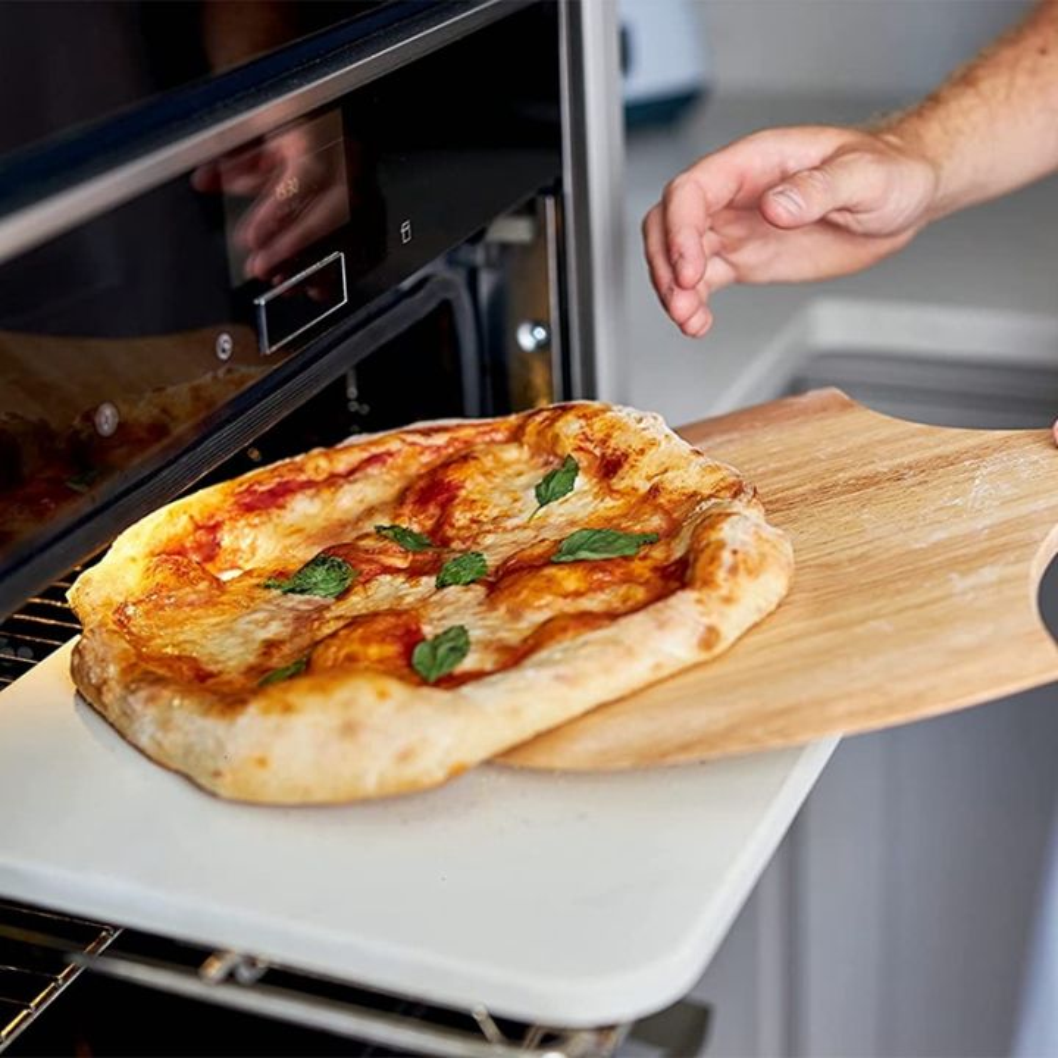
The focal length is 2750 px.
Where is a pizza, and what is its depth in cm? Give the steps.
Pixel: (418, 601)
Opposite edges: (77, 678), (764, 519)
Apparent size = sqrt((764 - 77)^2 + (678 - 519)^2) = 705 px
Real size ≈ 28.0 cm
Depth = focal length * real size / apparent size = 2750 * 28.0 / 705 = 109.2 cm
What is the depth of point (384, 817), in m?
1.01
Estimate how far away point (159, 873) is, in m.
0.99
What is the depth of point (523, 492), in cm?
117.3
